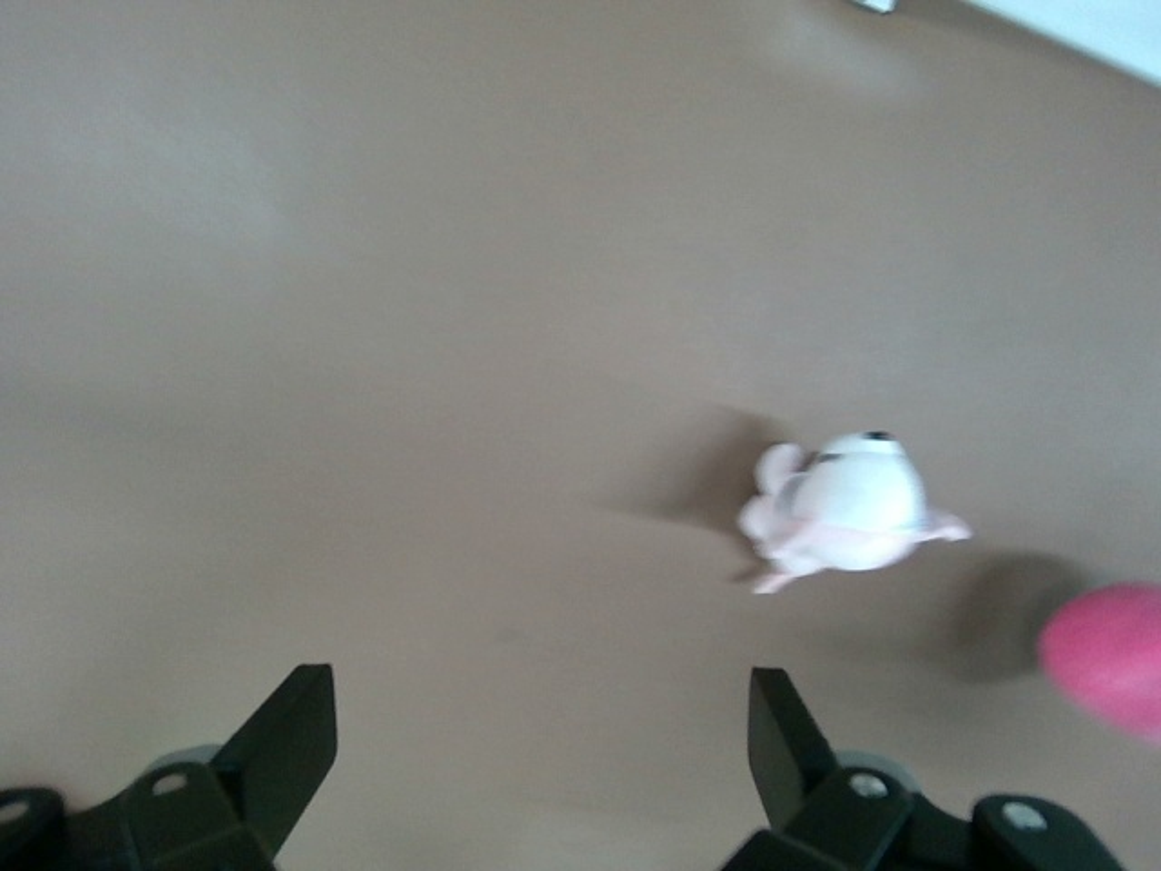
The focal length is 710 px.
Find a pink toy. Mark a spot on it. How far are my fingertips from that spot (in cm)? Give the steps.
Where the fingertips would meet: pixel (542, 709), depth ~ 16.4 cm
Pink toy: pixel (1111, 657), depth ~ 67.2 cm
Forward = object depth - fingertip depth = 67.2 - 16.4 = 50.8 cm
Right of the fingertips ~ 51.7 cm
Down from the fingertips ~ 14.5 cm
Distance = sqrt(forward**2 + right**2 + down**2) = sqrt(50.8**2 + 51.7**2 + 14.5**2) = 73.9 cm
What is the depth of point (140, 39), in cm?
53.6
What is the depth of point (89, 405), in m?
0.580
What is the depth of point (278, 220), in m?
0.575
